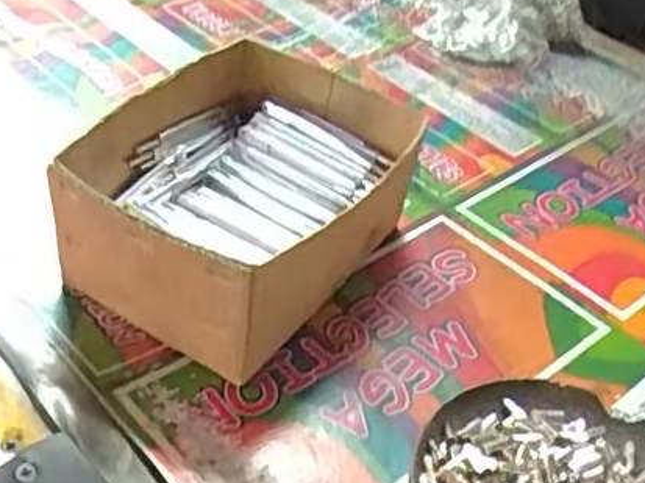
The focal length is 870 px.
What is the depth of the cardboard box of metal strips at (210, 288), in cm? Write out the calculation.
Edge pixels: (103, 120), (359, 267)
True size: about 14.4 cm
Apparent size = sqrt((359 - 103)^2 + (267 - 120)^2) = 295 px
Depth = focal length * true size / apparent size = 870 * 14.4 / 295 = 42.5 cm
